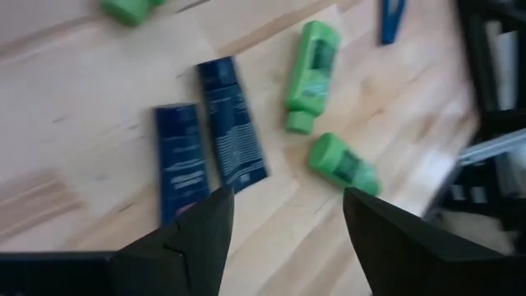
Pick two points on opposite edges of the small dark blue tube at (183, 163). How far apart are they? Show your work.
True span ~ 2.8 cm
Opposite edges: (160, 165), (204, 162)
Apparent span = sqrt((204 - 160)**2 + (165 - 162)**2) = 44 px
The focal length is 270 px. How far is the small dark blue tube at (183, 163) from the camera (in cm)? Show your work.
Depth = focal length * true span / apparent span = 270 * 2.8 / 44 = 17.2 cm
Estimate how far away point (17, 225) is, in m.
0.143
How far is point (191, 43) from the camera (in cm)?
19.2
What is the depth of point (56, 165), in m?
0.151
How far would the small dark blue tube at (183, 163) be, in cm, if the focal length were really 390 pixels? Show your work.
Depth = focal length * true span / apparent span = 390 * 2.8 / 44 = 24.8 cm
